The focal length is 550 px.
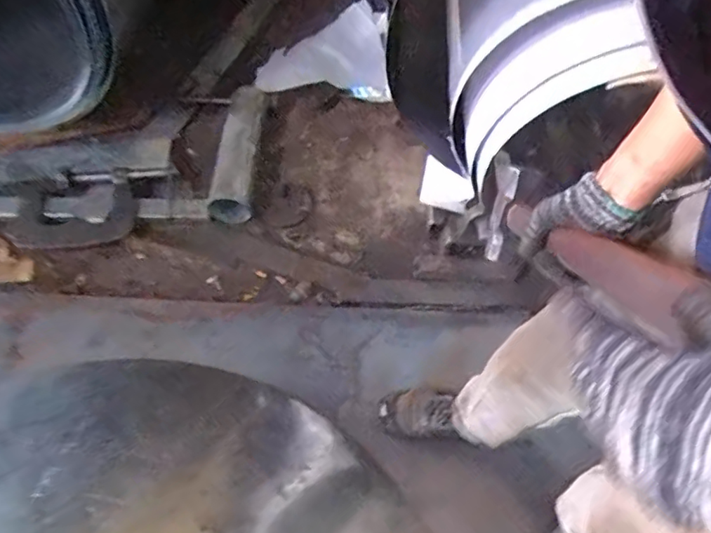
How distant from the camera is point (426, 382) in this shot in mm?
1299

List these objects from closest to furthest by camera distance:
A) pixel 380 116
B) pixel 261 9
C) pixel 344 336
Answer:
1. pixel 344 336
2. pixel 380 116
3. pixel 261 9

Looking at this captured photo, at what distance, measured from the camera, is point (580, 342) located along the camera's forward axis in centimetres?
29.1

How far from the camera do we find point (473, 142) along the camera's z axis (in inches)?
45.03

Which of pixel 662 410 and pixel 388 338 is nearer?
pixel 662 410

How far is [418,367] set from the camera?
1.31m

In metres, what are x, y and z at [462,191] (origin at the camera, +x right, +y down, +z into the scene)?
(0.257, -0.182, 1.331)

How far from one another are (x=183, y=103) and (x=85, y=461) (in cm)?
113.3

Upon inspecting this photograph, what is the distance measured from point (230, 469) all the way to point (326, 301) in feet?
1.52

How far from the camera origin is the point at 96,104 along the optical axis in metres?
1.62

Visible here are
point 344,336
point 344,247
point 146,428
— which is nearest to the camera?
point 146,428

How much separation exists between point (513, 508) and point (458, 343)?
38.3 centimetres

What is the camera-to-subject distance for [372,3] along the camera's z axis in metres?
1.99

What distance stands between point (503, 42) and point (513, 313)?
65.2 cm

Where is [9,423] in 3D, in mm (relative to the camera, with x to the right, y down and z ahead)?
(-704, 319, 1124)

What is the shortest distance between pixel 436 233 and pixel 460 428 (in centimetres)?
49.2

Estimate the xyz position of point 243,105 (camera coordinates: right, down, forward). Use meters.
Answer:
(-0.323, -0.466, 1.598)

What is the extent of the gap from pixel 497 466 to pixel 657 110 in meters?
0.84

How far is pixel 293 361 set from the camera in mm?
1268

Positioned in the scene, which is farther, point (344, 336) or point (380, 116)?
point (380, 116)

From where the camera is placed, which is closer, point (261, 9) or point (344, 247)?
point (344, 247)

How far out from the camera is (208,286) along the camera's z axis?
4.581 ft

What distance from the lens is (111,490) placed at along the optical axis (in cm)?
97.6
